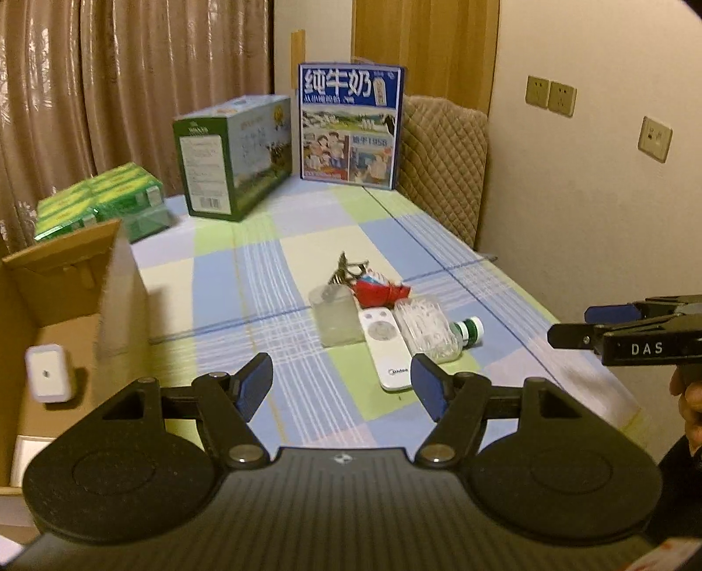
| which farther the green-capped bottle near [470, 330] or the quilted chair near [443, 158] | quilted chair |
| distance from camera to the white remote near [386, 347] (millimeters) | 345 |
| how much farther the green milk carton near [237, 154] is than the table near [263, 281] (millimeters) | 72 |
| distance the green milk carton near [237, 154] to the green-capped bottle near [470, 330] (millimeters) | 466 |
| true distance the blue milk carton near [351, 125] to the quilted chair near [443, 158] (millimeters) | 335 |
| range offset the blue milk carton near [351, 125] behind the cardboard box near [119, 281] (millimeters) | 377 |
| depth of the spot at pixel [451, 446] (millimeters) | 62 |
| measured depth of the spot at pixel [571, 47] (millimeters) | 548 |
